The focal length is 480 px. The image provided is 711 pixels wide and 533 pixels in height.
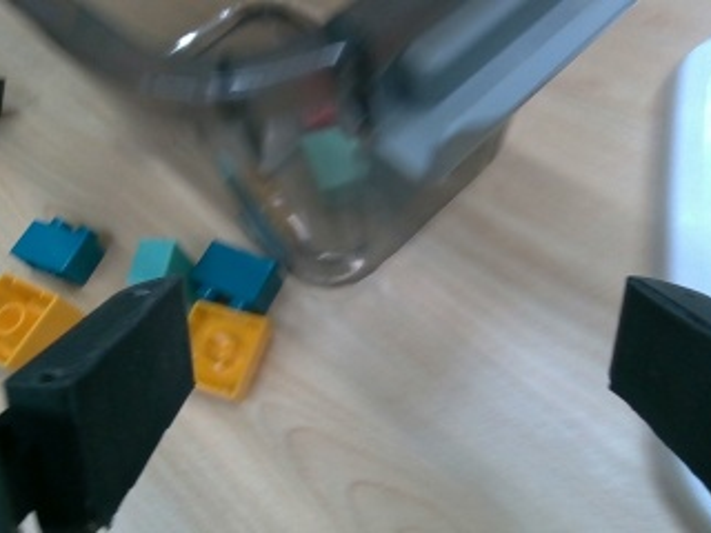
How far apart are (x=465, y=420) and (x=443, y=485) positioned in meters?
0.023

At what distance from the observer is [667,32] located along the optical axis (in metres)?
0.252

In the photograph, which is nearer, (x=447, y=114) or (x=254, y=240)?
(x=447, y=114)

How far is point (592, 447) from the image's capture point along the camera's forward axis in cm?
16.4

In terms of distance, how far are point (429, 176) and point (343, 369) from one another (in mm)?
106

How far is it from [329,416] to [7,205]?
0.666 ft

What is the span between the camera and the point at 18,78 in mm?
298

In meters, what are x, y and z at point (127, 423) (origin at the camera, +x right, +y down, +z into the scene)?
(-0.034, 0.023, 0.072)

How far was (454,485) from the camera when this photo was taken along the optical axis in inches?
6.44

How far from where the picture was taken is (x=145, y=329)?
0.077 m

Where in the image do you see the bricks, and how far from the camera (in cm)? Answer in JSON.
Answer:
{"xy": [225, 343], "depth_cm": 18.8}

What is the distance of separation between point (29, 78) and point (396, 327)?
0.278 m

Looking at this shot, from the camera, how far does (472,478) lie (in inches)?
6.45

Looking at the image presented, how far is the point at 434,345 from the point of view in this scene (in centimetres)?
18.8

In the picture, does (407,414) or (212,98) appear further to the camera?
(407,414)

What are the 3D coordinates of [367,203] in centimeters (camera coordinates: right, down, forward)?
(0.4, -2.0, 15.0)

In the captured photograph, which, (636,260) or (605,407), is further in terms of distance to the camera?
(636,260)

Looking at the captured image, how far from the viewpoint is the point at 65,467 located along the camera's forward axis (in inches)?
2.44
